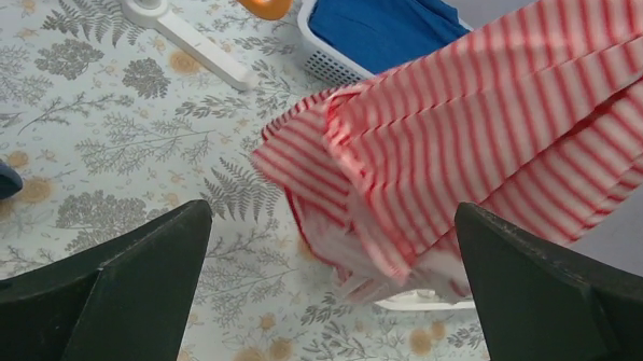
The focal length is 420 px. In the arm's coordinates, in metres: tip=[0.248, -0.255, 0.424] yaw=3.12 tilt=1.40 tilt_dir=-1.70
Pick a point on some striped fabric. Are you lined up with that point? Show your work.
Striped fabric: pixel (536, 120)
Where the gripper would land, going straight down: (140, 326)
Gap right in the image ~ 0.108 m
Gap up in the image ~ 0.064 m
Image right, in the arm's axes = (cos(yaw), sin(yaw)) = (cos(3.12), sin(3.12)) = (-1.000, 0.022)
Image up, in the arm's axes = (-sin(yaw), cos(yaw)) = (-0.022, -1.000)
Move = gap right * image right + gap up * image up = 0.108 * (-1.000, 0.022) + 0.064 * (-0.022, -1.000) = (-0.109, -0.062) m
Target = tip + move = (0.248, -0.255) + (-0.109, -0.062) = (0.139, -0.317) m
Distance to move = sqrt((-0.109)**2 + (-0.062)**2) = 0.125 m
Lined up (within 0.02 m)? 0.125 >= 0.02, so no
